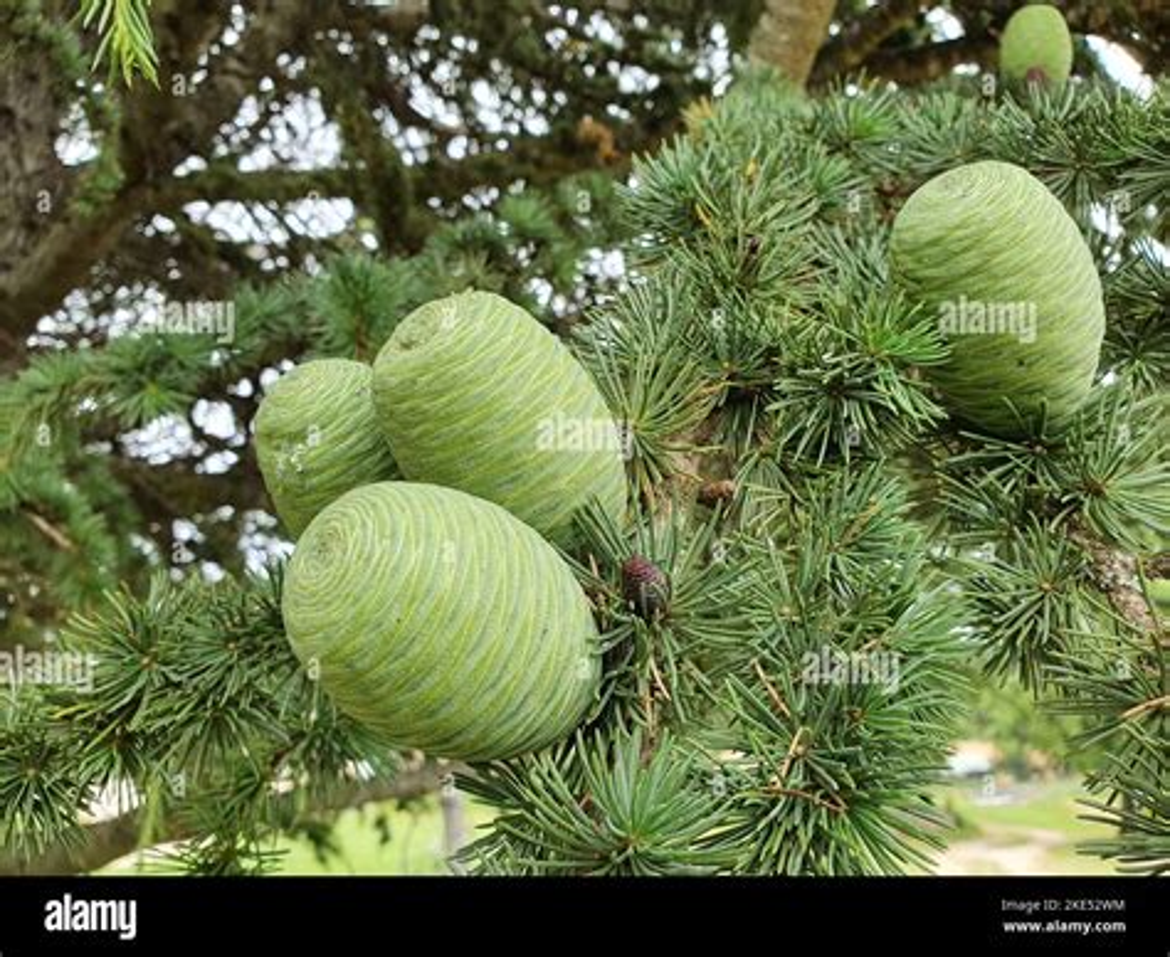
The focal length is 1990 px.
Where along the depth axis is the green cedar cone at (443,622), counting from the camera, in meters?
about 0.483 meters
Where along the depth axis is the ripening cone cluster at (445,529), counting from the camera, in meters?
about 0.485 meters
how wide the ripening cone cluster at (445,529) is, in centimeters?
about 11.4 centimeters
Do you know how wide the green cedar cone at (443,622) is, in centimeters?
about 6.2 centimeters
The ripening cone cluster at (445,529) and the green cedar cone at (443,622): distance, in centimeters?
about 2.3 centimeters
